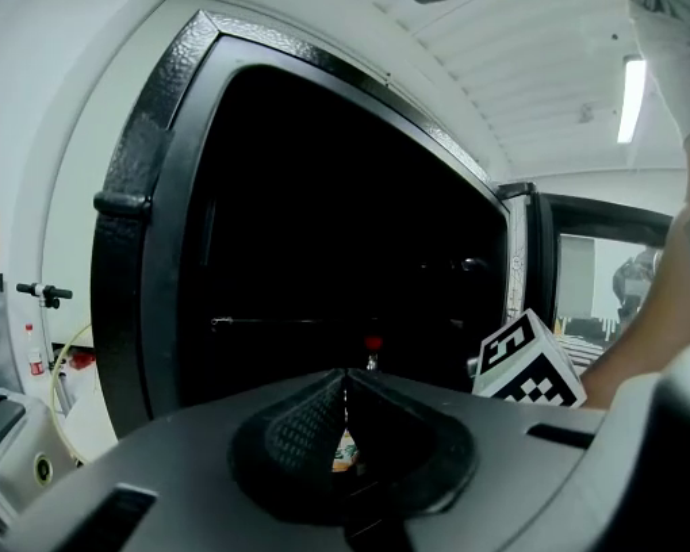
Tell me the distance between the camera and the spot at pixel (483, 156).
approximately 1.94 meters
quick q: the spot at pixel (453, 118) farther from cam than the spot at pixel (472, 406)? (Y/N)
Y
Which is at a greater distance from the camera, the spot at pixel (497, 194) or the spot at pixel (517, 173)?
the spot at pixel (517, 173)
Let me know the depth of the spot at pixel (452, 115).
approximately 1.47 meters
